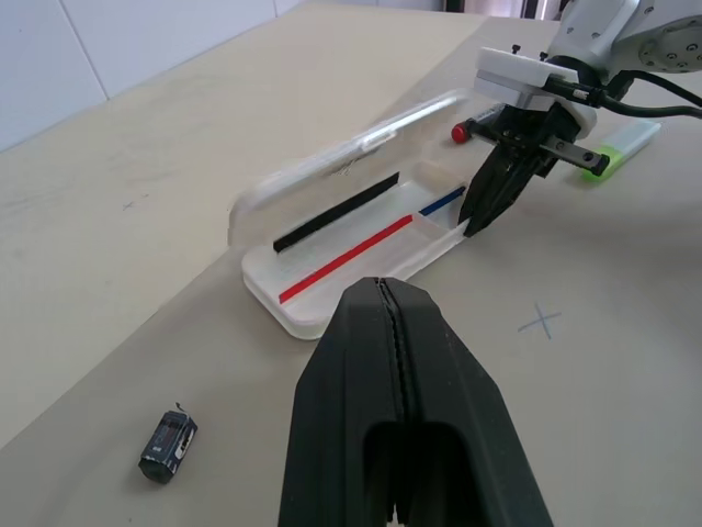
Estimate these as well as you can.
**Question:** How far would I have to move to get from the spot at (216, 260) to the spot at (405, 204) in a straight line? Use cm.
**Answer:** 17.4 cm

**Question:** Identify whichever of the spot at (216, 260) and the spot at (40, 143) lies farther from the camera.
**Answer:** The spot at (40, 143)

**Question:** So is the spot at (523, 326) further from the camera than 10 cm, would you say? Answer yes or no.
**Answer:** Yes

**Question:** Guess how far the spot at (508, 116) is from the lens. Use cm.
**Answer:** 33.0 cm

**Question:** Depth of the spot at (405, 204) from the viewer? Use cm.
**Answer:** 39.3 cm

**Question:** Give me the depth of the spot at (109, 290). Use cm.
**Answer:** 36.6 cm

**Question:** Judging from the image, how far is the spot at (508, 116) from the spot at (40, 143)? Use cm.
**Answer:** 63.0 cm

